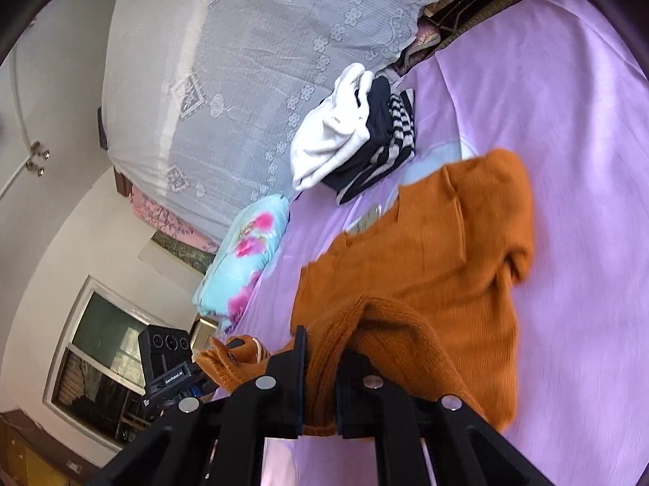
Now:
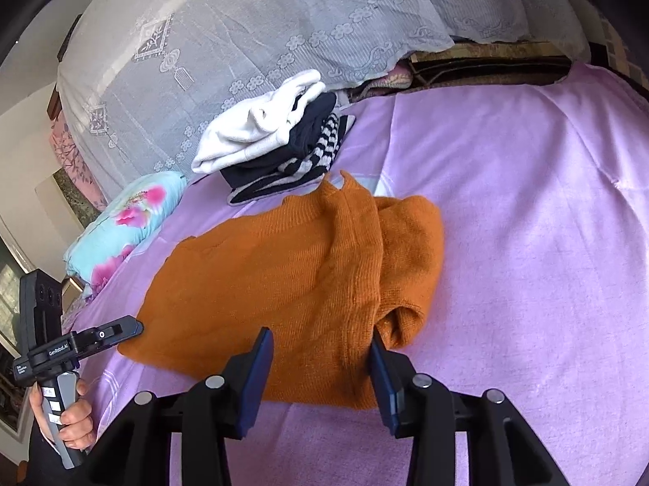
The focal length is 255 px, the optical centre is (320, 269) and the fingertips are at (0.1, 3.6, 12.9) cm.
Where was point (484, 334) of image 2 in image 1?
[581, 255]
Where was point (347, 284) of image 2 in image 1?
[466, 245]
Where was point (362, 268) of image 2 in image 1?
[472, 226]
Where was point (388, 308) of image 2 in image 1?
[501, 254]
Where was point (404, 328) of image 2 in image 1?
[519, 267]
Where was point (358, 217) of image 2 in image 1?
[457, 184]
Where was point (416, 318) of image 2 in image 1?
[526, 256]
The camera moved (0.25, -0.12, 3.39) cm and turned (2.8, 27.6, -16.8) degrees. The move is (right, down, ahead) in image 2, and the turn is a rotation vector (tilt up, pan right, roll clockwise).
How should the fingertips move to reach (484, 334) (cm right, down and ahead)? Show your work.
In image 1: (581, 255)
Lens distortion: too large to triangulate
Depth by eye ~ 10.9 cm
Right of the camera ~ 8.5 cm
Down from the camera ~ 3.4 cm
From the fingertips = (right, down, depth) - fingertips = (8.5, 3.4, 10.9) - (0.1, 3.6, 12.9) = (8.4, -0.2, -2.0) cm
Between the fingers? no
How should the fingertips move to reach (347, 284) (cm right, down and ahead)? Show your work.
In image 1: (466, 245)
Lens distortion: too large to triangulate
Depth by eye ~ 13.2 cm
Right of the camera = (x - centre x) * depth / focal length = (347 - 320) * 13.2 / 255 = 1.4 cm
Down from the camera = (y - centre y) * depth / focal length = (284 - 269) * 13.2 / 255 = 0.8 cm
From the fingertips = (right, down, depth) - fingertips = (1.4, 0.8, 13.2) - (0.1, 3.6, 12.9) = (1.3, -2.8, 0.3) cm
Between the fingers? no
